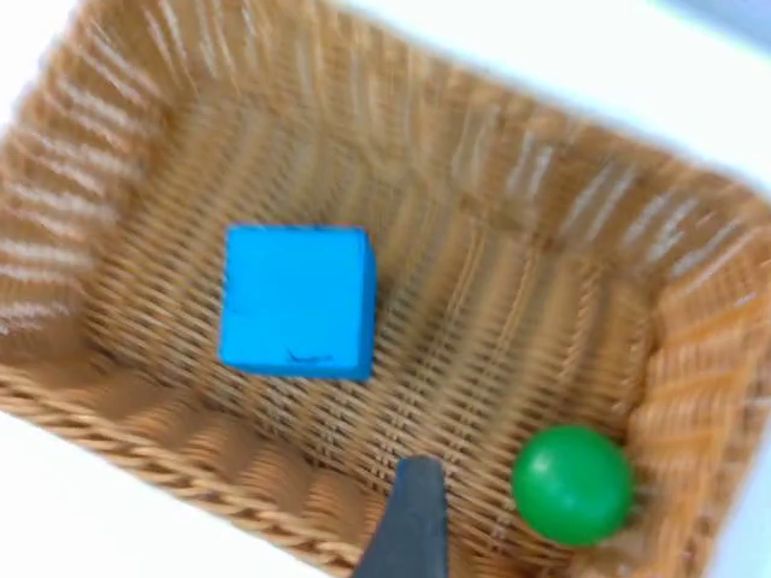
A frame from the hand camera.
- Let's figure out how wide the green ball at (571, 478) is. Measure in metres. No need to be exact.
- Best guess: 0.04 metres.
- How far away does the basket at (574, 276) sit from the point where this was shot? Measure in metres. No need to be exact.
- Somewhere near 0.32 metres.
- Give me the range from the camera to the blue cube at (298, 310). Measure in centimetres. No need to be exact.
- 27 centimetres from the camera.
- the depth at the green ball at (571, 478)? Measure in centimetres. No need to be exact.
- Close to 27 centimetres.
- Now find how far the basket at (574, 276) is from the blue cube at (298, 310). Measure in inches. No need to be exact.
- I'd say 5 inches.
